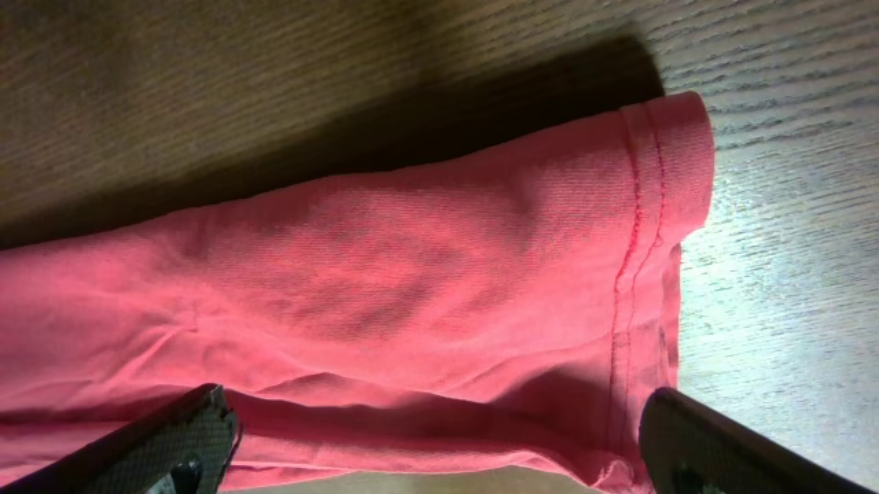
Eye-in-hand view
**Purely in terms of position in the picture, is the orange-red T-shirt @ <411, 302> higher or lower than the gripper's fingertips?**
higher

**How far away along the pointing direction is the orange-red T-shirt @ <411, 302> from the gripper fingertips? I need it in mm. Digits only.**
47

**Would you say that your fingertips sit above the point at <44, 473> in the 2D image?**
yes

